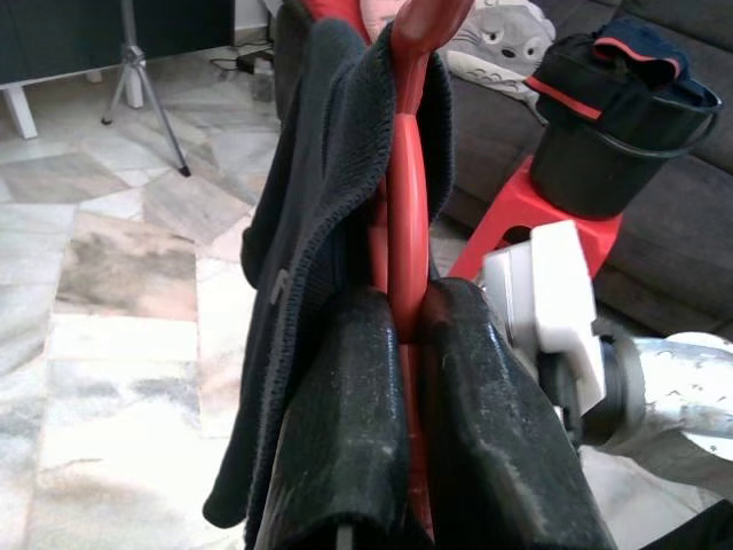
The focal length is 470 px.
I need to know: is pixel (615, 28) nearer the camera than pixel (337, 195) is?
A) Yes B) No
B
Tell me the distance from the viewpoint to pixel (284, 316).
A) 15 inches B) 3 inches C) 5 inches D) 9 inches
B
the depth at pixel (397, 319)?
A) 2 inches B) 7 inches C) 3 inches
C
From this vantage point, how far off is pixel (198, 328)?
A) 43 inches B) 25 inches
A
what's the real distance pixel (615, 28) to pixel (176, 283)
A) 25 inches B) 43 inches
B
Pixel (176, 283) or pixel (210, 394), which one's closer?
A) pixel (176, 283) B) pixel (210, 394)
B
